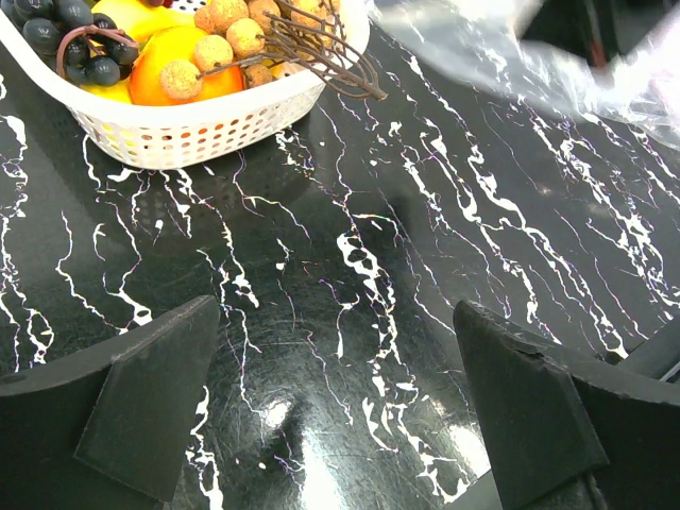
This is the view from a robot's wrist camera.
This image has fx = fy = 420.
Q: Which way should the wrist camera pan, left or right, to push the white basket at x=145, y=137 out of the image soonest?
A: Right.
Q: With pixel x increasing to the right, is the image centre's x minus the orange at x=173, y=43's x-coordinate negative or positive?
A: Positive.
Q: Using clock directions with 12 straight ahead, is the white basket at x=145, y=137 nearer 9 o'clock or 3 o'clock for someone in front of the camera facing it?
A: 3 o'clock.
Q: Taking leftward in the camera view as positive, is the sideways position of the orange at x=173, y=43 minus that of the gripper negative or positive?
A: Positive.
